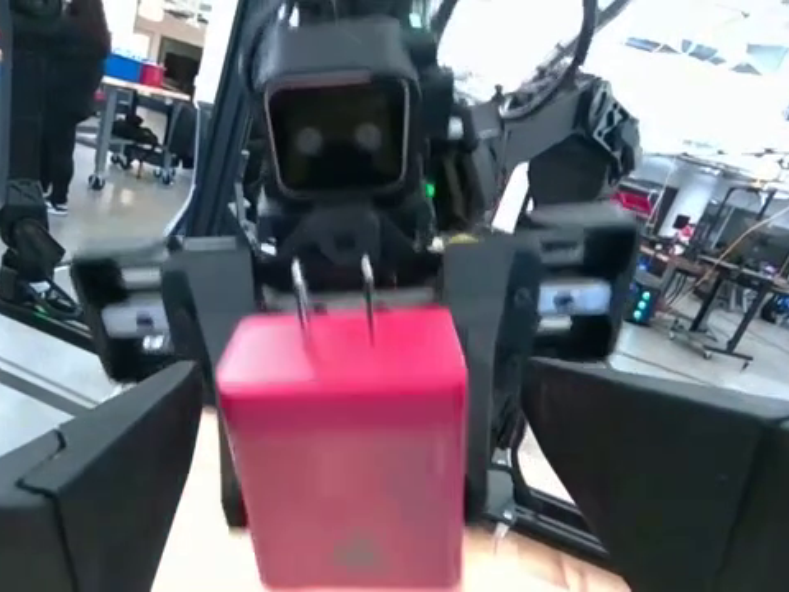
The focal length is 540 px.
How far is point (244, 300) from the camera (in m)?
0.16
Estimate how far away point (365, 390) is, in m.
0.09
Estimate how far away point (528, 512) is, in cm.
59.2
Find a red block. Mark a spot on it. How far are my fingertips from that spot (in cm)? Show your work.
Where the fingertips would meet: pixel (370, 385), depth ≈ 10.9 cm
Red block: pixel (344, 402), depth ≈ 9.4 cm
Forward = object depth - fingertip depth = 9.4 - 10.9 = -1.5 cm
Right of the fingertips ≈ -0.6 cm
Down from the fingertips ≈ 0.0 cm
Total distance = √(forward² + right² + down²) = √((-1.5)² + (-0.6)² + 0.0²) = 1.6 cm
